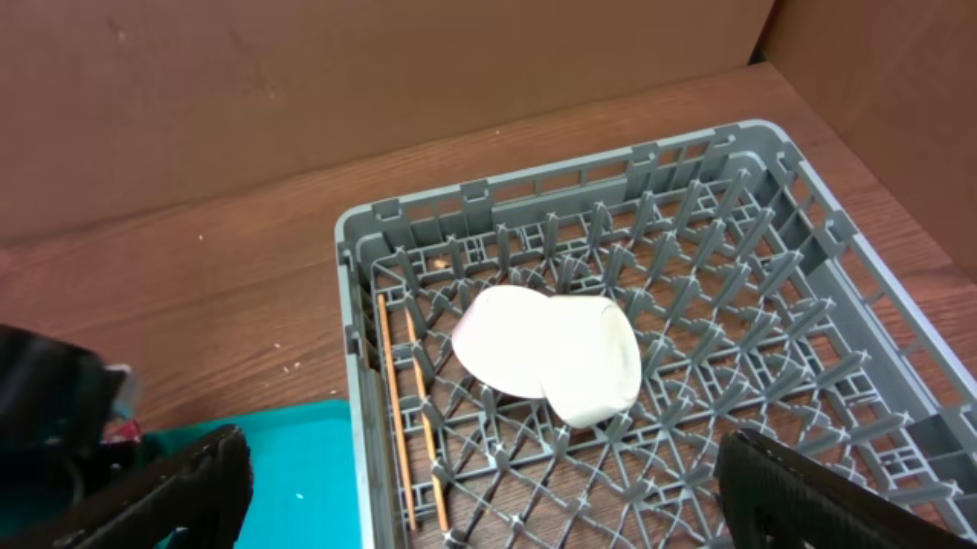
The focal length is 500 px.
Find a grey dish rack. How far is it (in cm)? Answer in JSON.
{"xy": [690, 226], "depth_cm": 58.3}
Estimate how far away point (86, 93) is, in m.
0.521
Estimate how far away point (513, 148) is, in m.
0.680
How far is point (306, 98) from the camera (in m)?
0.592
